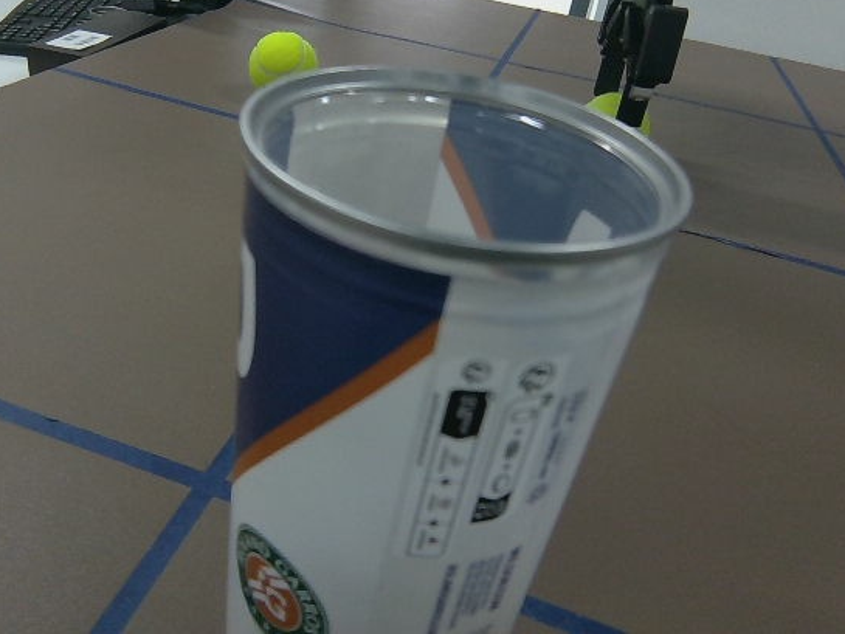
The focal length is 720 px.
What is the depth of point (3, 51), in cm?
102.7
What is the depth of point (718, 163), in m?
0.749
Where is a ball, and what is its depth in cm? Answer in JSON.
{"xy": [279, 53], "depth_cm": 70.8}
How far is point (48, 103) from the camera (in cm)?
65.7
